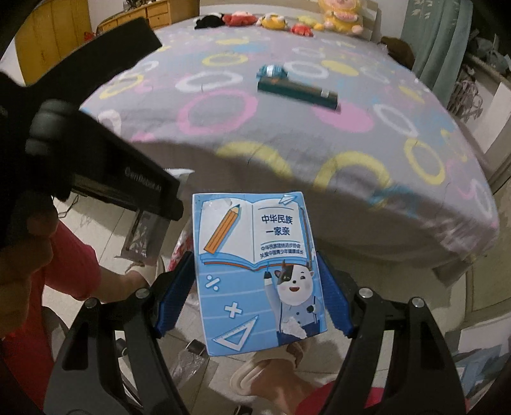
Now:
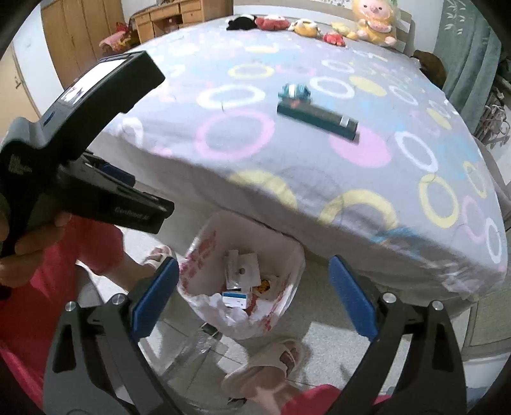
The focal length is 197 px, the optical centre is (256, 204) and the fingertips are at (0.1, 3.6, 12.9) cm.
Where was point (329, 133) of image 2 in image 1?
[311, 104]
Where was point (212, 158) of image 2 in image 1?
[198, 134]
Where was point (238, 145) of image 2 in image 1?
[223, 120]
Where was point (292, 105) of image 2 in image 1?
[272, 81]
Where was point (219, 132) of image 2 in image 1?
[202, 111]
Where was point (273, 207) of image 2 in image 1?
[265, 177]
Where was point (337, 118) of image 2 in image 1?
[317, 91]
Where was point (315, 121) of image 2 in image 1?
[296, 94]
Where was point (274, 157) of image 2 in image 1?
[260, 128]
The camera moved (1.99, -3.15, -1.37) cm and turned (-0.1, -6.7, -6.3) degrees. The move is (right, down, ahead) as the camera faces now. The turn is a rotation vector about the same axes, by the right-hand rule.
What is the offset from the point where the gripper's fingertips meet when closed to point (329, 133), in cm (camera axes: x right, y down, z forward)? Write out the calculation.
Match in image 1: (311, 104)
Lens distortion: too large to triangulate
Depth by eye ≈ 24.7 cm
Right of the camera ≈ 10.1 cm
Down from the camera ≈ -9.9 cm
Offset = (right, down, depth) - fingertips = (10.1, -9.9, 24.7) - (0.1, 3.6, 12.9) = (10.0, -13.5, 11.8) cm
If I closed now, would that point be between the fingertips? no
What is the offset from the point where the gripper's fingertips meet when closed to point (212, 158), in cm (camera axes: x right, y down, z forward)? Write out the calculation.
Match in image 1: (198, 134)
Lens distortion: too large to triangulate
Depth by eye ≈ 23.4 cm
Right of the camera ≈ -5.4 cm
Down from the camera ≈ -5.7 cm
Offset = (right, down, depth) - fingertips = (-5.4, -5.7, 23.4) - (0.1, 3.6, 12.9) = (-5.5, -9.3, 10.5) cm
If I closed now, would that point be between the fingertips? no
